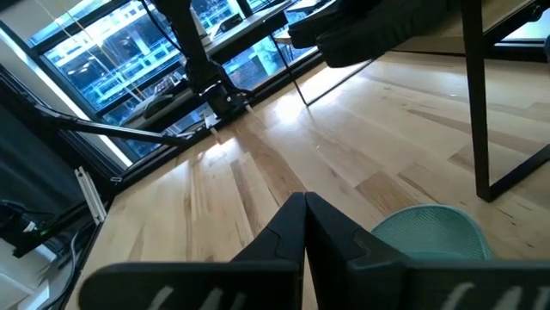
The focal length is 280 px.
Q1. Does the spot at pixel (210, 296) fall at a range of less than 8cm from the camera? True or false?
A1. True

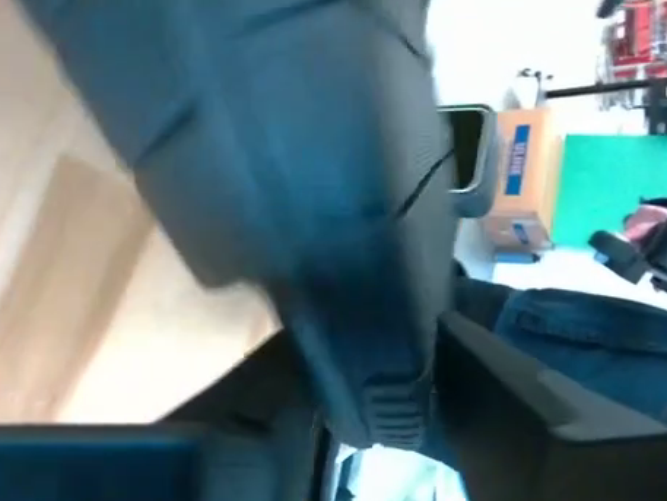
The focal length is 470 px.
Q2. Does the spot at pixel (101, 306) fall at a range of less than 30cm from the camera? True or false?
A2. True

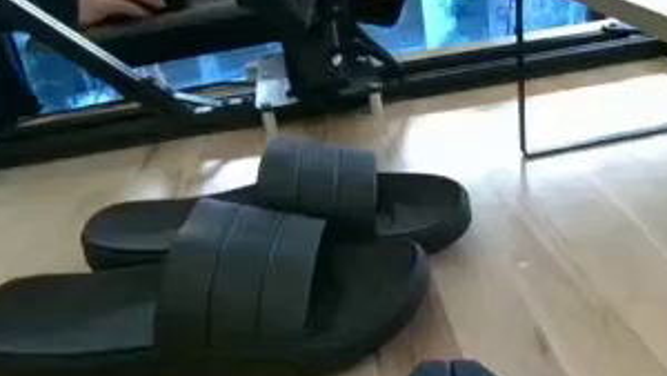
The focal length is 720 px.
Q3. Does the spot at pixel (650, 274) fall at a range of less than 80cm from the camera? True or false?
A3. True

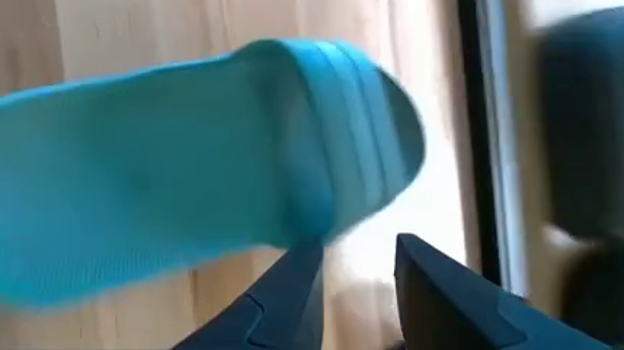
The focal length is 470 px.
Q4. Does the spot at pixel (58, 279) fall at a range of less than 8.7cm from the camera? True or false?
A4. False

